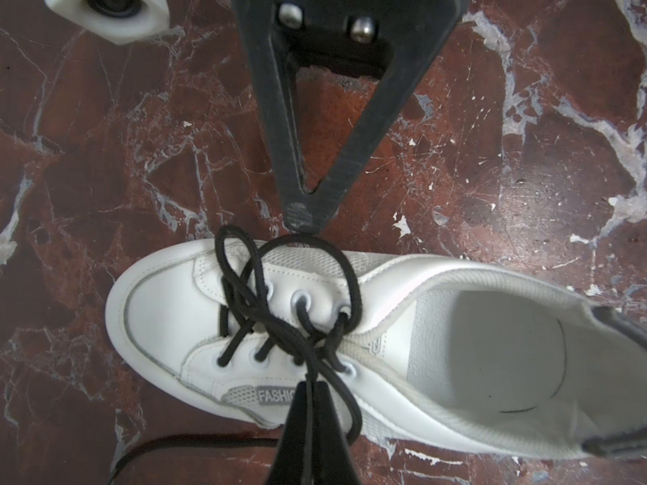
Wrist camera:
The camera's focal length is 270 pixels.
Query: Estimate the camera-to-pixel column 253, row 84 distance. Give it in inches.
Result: 3.4
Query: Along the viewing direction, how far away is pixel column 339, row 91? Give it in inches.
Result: 7.4
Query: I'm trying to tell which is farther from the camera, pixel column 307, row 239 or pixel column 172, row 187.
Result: pixel column 172, row 187
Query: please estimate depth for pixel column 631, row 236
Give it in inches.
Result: 6.4
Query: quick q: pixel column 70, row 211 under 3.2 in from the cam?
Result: No
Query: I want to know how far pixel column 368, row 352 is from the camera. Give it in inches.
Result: 3.8
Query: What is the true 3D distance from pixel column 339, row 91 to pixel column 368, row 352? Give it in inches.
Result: 6.3
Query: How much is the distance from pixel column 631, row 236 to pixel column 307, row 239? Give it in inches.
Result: 7.5
